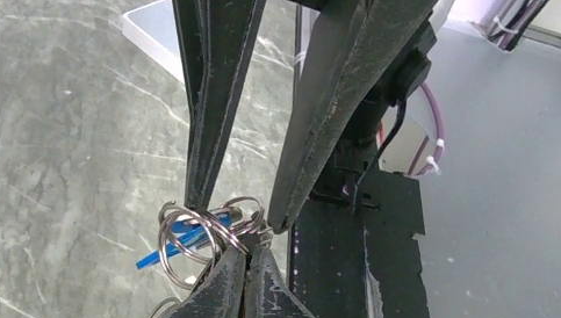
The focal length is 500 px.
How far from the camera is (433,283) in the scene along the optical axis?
1.387 feet

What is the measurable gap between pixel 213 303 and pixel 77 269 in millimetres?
291

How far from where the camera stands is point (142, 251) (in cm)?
37.4

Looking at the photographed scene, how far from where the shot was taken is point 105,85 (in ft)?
1.560

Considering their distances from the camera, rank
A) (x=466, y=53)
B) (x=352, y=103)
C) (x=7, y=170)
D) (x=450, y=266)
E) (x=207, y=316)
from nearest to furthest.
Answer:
(x=207, y=316)
(x=352, y=103)
(x=7, y=170)
(x=450, y=266)
(x=466, y=53)

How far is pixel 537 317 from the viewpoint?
1.408 feet

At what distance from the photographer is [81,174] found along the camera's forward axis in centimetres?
40.4

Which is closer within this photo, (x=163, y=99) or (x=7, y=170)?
(x=7, y=170)

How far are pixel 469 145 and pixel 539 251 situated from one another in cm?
13.6

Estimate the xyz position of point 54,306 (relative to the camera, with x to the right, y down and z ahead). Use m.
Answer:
(-0.153, 0.100, 0.329)

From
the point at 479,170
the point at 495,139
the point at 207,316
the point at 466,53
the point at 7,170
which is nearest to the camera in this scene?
the point at 207,316

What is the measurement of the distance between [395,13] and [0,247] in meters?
0.334

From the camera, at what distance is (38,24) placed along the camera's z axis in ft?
1.662

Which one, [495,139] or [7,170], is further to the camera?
[495,139]

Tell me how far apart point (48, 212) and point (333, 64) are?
12.55 inches

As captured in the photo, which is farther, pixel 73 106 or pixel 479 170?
pixel 479 170

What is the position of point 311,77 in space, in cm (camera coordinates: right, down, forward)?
(0.9, -2.3, 14.3)

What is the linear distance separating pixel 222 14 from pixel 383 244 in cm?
35.1

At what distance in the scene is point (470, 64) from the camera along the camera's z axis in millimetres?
676

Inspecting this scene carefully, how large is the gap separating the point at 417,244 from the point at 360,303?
88 millimetres

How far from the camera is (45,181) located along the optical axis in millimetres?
391

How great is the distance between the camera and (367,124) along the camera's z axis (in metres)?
0.477

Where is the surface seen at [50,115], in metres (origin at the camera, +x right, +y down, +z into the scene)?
(-0.200, -0.037, 0.435)
